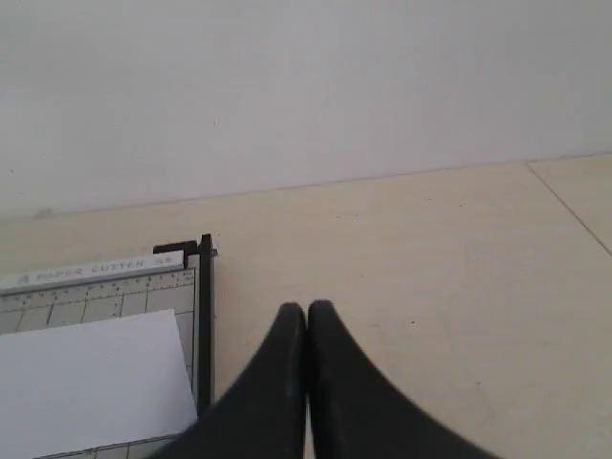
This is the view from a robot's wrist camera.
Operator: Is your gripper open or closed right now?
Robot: It looks closed
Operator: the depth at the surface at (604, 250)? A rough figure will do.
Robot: approx. 0.49 meters
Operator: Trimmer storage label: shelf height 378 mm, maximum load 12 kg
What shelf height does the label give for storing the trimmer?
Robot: The label gives a shelf height of 378 mm.
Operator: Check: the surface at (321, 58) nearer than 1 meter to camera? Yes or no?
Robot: yes
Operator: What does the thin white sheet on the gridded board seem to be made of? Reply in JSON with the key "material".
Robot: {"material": "paper"}
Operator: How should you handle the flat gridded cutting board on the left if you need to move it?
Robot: Hold it by its base and keep it level, staying clear of any sharp cutting edge.
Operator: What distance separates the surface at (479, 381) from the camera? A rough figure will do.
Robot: approx. 0.38 meters
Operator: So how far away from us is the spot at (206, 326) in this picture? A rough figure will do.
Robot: approx. 0.38 meters
